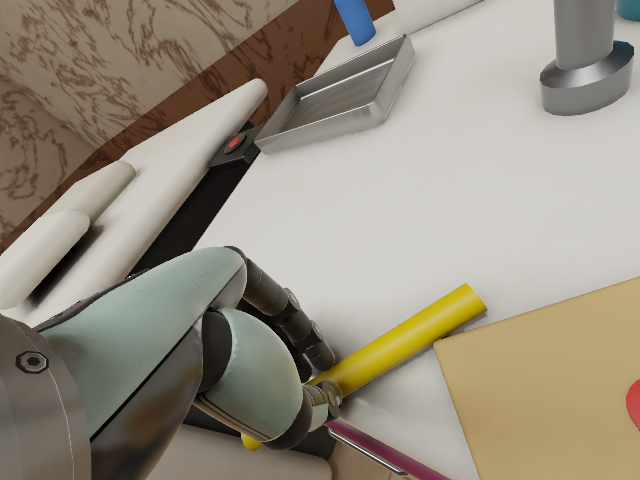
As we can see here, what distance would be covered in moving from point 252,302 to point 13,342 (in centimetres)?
10.9

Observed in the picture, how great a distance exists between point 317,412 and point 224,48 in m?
1.304

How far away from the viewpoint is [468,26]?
36.8 centimetres

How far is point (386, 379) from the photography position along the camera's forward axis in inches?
6.74

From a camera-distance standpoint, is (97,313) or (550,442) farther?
(550,442)

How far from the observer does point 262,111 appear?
1291 mm

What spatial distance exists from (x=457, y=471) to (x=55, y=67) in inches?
95.88

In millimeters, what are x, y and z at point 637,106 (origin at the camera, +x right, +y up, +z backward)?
(198, 83, -186)

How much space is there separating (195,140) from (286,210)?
1.258 ft

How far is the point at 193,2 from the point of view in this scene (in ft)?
3.286

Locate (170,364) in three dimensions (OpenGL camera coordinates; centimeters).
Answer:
(-3.2, -2.7, -6.4)

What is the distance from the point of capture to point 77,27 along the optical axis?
4.371ft

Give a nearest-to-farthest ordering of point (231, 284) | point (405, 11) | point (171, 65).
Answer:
1. point (231, 284)
2. point (405, 11)
3. point (171, 65)

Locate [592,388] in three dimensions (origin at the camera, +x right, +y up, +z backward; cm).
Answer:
(10.5, -5.7, -11.5)

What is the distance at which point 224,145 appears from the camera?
1.935ft

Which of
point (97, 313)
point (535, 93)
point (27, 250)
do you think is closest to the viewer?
point (97, 313)

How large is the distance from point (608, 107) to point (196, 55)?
136.6 cm

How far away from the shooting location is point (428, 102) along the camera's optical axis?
12.47 inches

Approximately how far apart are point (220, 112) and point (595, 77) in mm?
622

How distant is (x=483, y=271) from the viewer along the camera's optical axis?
177 millimetres

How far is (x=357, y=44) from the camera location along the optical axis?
0.548m

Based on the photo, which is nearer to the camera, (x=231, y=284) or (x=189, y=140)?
(x=231, y=284)

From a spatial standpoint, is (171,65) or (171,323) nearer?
(171,323)
